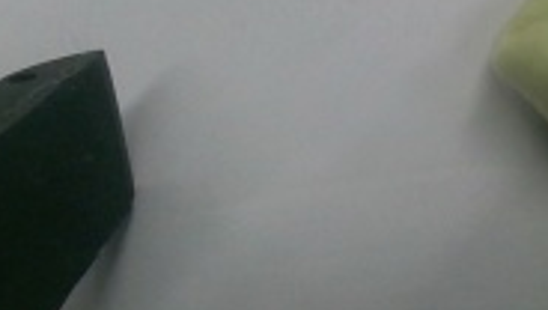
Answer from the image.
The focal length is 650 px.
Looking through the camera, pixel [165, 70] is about 10.4 cm away.
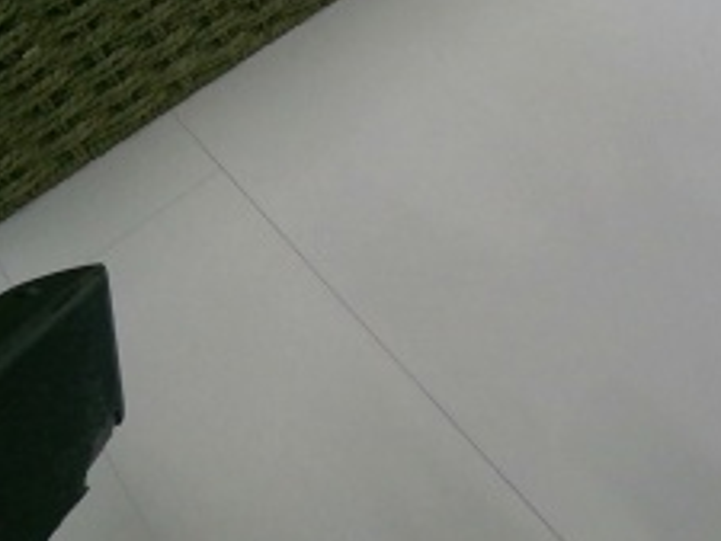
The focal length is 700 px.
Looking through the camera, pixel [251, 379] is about 23.6 cm away.
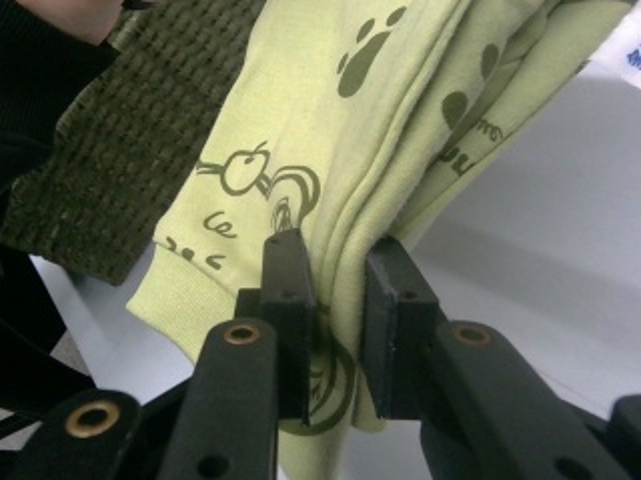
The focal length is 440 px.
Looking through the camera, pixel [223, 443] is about 4.8 cm away.
